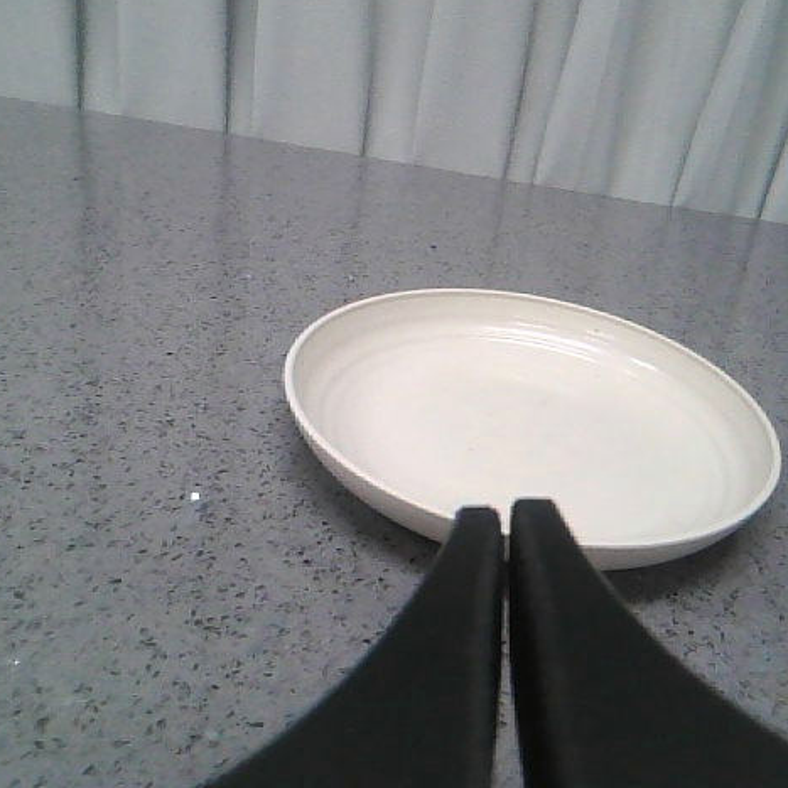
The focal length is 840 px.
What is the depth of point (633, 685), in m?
0.073
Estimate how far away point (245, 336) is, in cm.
39.7
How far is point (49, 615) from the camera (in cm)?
23.1
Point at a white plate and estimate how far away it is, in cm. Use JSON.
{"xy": [520, 409], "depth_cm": 36.2}
